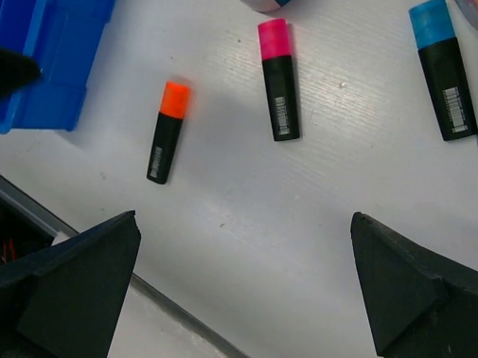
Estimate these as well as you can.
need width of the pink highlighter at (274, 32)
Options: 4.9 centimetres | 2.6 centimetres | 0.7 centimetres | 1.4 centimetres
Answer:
2.6 centimetres
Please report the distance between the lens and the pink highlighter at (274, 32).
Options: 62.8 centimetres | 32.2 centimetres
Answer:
32.2 centimetres
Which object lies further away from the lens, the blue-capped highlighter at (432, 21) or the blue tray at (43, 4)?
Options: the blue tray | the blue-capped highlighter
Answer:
the blue tray
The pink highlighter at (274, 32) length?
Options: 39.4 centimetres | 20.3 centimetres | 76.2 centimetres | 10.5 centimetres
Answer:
10.5 centimetres
